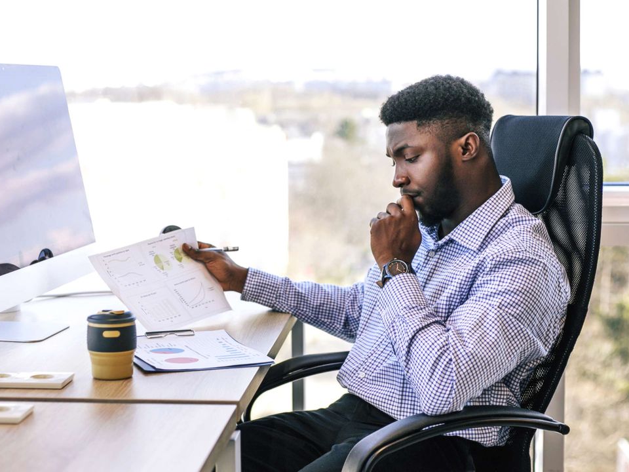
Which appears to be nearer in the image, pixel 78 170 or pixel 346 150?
pixel 78 170

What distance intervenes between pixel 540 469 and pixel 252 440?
1.14 metres

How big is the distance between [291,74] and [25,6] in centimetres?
89

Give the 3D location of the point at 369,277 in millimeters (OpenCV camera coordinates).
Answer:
(132, 99, 1898)

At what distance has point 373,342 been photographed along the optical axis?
1715mm

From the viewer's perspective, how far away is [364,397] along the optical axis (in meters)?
1.66

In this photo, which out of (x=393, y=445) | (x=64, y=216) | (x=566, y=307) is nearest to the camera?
(x=393, y=445)

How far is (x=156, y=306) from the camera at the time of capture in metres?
1.69

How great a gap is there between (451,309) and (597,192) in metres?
0.36

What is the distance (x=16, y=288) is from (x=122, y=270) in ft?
0.72

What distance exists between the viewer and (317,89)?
2442 mm

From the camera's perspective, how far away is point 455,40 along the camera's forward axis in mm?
2409

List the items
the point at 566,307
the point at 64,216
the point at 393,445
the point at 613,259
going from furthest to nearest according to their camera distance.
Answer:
the point at 613,259 > the point at 64,216 > the point at 566,307 > the point at 393,445

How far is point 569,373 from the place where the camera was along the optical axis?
2438 millimetres

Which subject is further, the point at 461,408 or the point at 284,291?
the point at 284,291

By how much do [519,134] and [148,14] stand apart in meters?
1.29

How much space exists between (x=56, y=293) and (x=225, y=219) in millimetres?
578

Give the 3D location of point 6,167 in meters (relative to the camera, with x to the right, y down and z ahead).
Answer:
(-0.63, -0.14, 1.62)

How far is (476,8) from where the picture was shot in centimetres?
239

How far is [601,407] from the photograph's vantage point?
8.06ft

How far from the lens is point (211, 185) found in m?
2.50

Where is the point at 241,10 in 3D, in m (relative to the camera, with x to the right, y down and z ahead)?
(-0.23, -0.70, 2.45)

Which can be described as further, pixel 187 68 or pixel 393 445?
pixel 187 68
